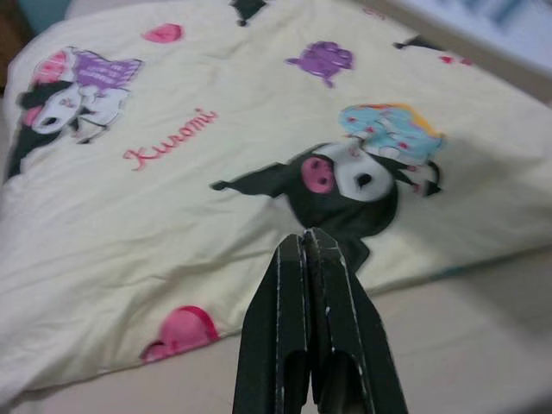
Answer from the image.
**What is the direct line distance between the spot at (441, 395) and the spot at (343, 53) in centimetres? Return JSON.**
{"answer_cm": 50.8}

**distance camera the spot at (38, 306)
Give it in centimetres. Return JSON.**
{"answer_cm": 31.2}

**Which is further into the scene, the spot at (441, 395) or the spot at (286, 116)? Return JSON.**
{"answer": "spot at (286, 116)"}

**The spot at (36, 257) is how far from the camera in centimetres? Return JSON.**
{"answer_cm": 34.3}

